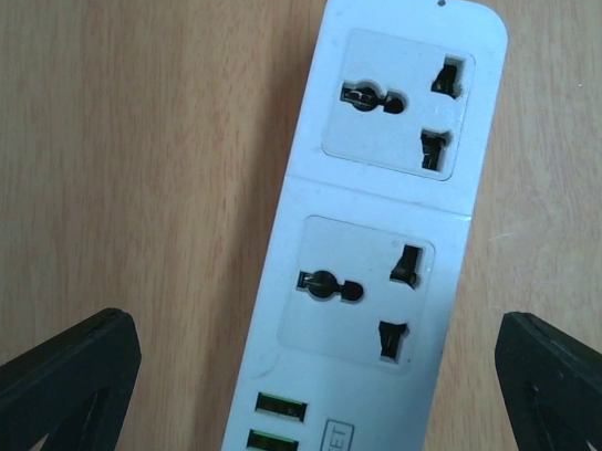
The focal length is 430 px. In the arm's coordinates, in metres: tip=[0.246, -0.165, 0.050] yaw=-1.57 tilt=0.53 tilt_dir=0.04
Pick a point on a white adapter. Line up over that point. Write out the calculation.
White adapter: at (344, 348)
Where the gripper would land: (319, 322)
Gap right in the picture ≈ 0.006 m
Gap up in the picture ≈ -0.006 m
Picture right, in the arm's axes = (cos(yaw), sin(yaw)) = (cos(-1.57), sin(-1.57)) = (0.001, -1.000)
Picture up, in the arm's axes = (-sin(yaw), cos(yaw)) = (1.000, 0.001)
Move = gap right × picture right + gap up × picture up = 0.006 × (0.001, -1.000) + (-0.006) × (1.000, 0.001) = (-0.006, -0.006) m
Goal = tip + move = (0.246, -0.165) + (-0.006, -0.006) = (0.240, -0.171) m
Length of the move = √((-0.006)² + (-0.006)²) = 0.008 m
Lined up to begin with (within 0.02 m)? 0.008 < 0.02, so yes
